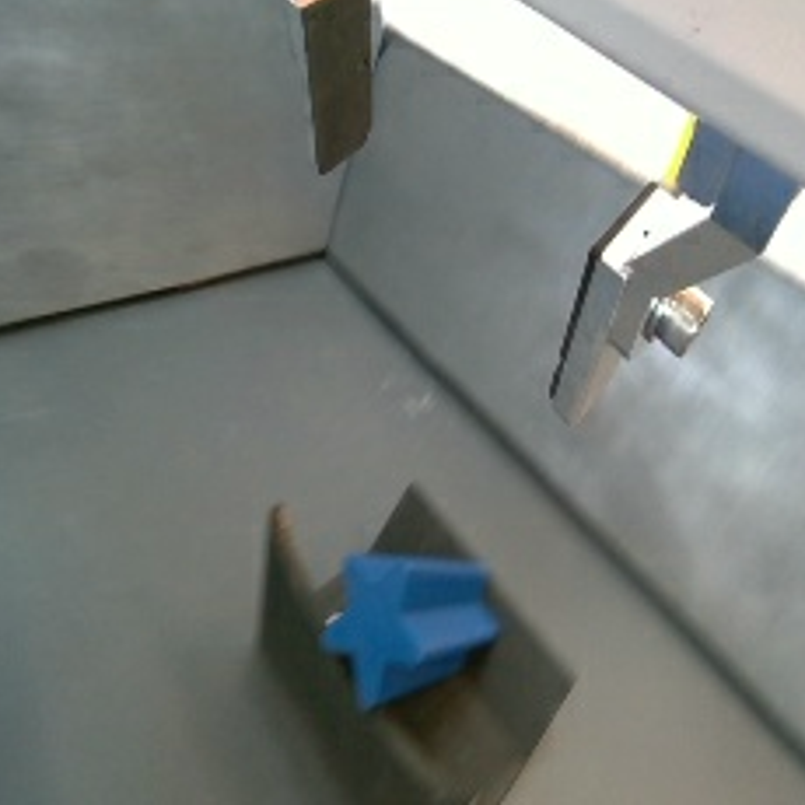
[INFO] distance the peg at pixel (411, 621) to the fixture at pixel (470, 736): 0.092 metres
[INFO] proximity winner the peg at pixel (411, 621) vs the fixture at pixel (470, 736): the peg
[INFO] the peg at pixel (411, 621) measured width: 0.058 metres
